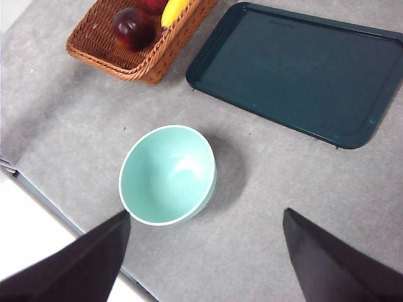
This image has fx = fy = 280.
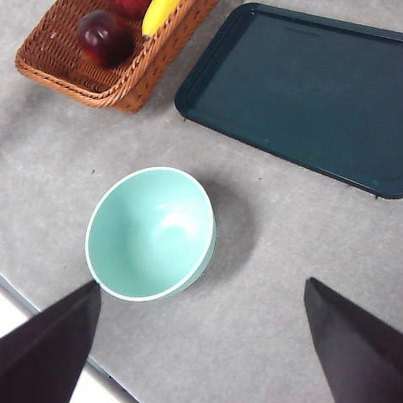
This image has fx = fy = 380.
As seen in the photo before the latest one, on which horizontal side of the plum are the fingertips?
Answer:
right
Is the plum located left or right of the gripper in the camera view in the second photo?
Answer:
left
